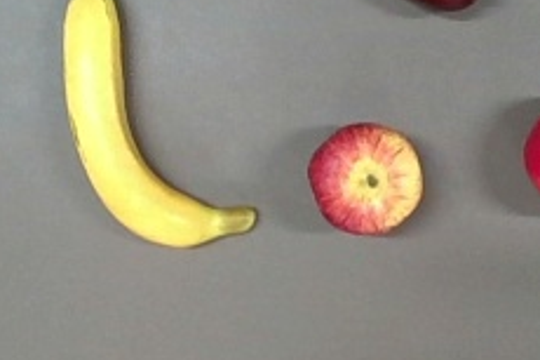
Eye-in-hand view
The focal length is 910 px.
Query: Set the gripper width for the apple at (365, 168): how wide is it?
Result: 7.0 cm
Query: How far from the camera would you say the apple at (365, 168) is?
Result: 56.3 cm
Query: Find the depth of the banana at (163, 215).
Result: 60.1 cm
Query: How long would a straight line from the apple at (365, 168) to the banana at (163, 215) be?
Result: 13.8 cm
